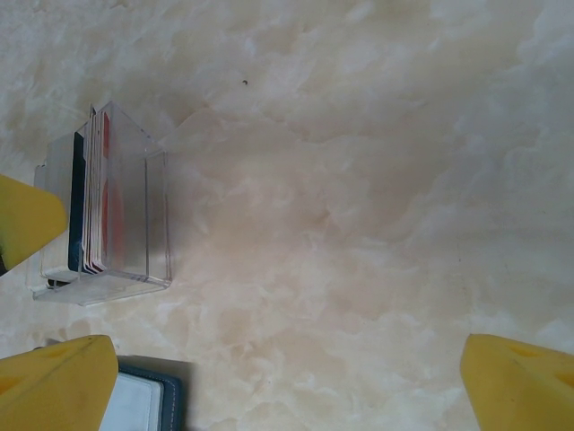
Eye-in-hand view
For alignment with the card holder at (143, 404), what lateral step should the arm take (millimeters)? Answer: About 88 millimeters left.
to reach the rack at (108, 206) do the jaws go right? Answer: No
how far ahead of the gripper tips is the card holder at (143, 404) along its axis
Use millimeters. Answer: 76 millimeters along the approach axis.
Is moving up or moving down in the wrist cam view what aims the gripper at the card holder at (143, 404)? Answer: It has to go down to point at the card holder at (143, 404).
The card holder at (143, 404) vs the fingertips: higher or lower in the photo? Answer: The card holder at (143, 404) is lower in the photo.
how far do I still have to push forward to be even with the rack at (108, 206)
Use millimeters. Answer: That'd be 105 millimeters.
